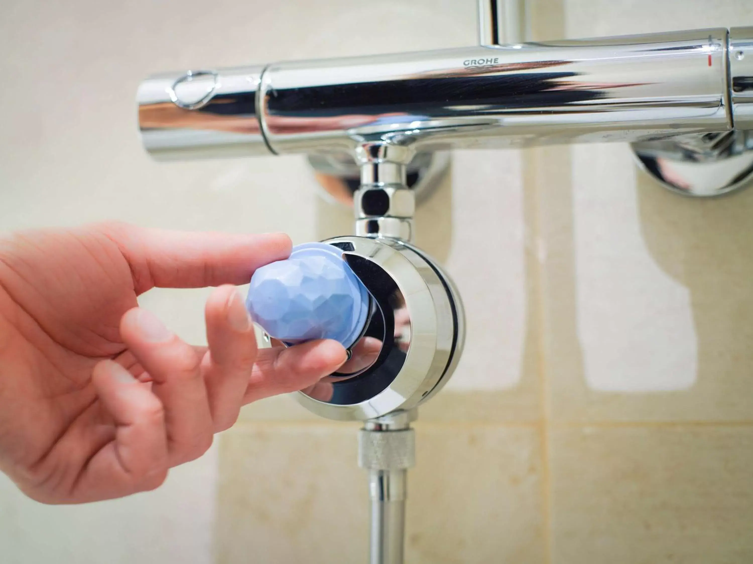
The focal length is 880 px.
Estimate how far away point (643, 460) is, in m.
0.42
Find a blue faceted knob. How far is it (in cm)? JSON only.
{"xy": [310, 297], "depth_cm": 30.5}
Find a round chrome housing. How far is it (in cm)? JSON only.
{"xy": [394, 334], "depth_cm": 33.2}
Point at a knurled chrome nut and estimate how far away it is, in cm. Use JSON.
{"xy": [386, 450], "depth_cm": 37.4}
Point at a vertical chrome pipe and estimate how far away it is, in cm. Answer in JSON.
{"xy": [384, 192], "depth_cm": 37.1}
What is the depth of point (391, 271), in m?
0.33
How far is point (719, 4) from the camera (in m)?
0.43
